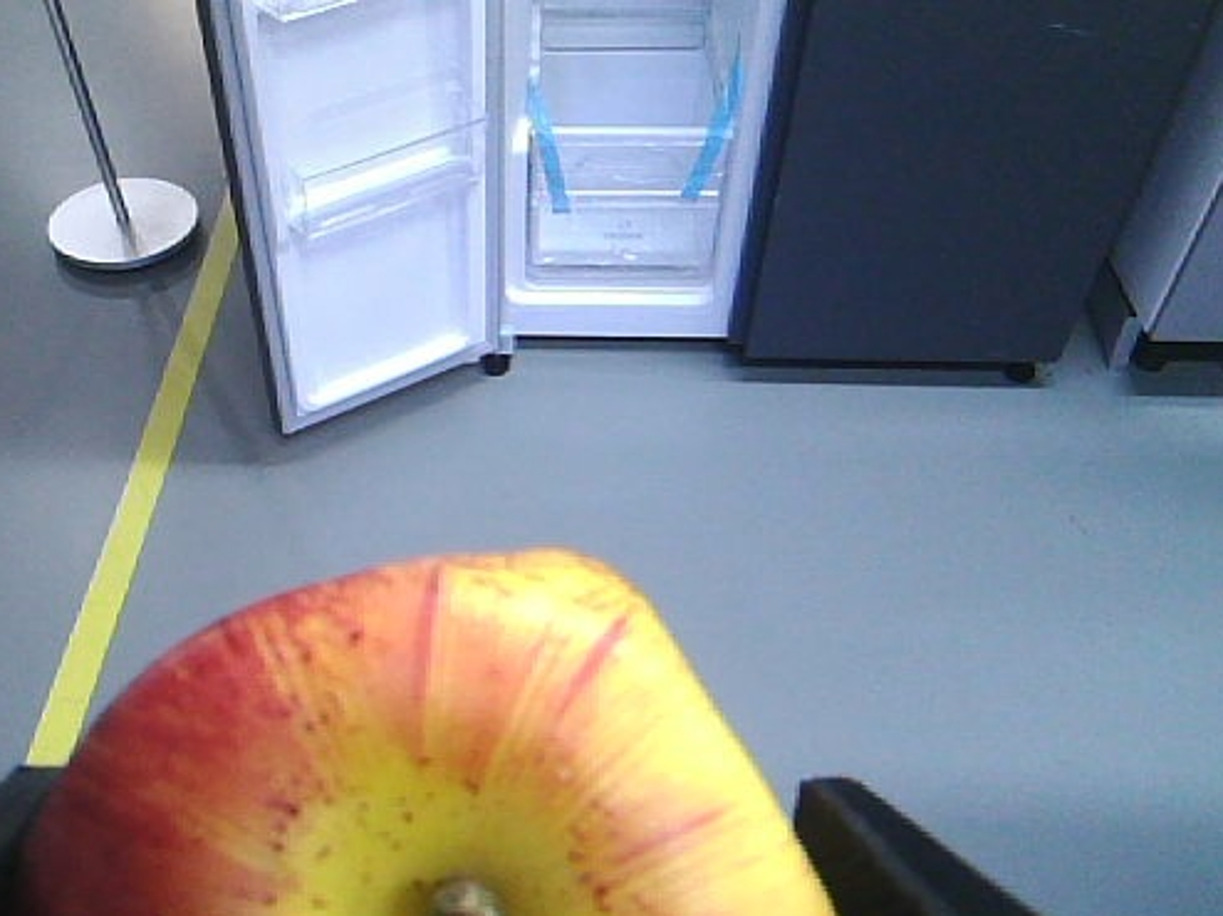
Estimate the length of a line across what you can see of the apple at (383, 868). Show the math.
Physical size ≈ 6.4 cm
Endpoints: (23, 868), (808, 868)
Apparent size = 808 - 23 = 785 px
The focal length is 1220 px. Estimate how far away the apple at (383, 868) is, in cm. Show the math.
Distance = focal length * physical size / apparent size = 1220 * 6.4 / 785 = 9.9 cm
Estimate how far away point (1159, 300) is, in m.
1.774
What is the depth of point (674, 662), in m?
0.108
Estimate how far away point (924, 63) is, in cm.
152.5
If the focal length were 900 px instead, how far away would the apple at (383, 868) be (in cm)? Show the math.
Distance = focal length * physical size / apparent size = 900 * 6.4 / 785 = 7.3 cm
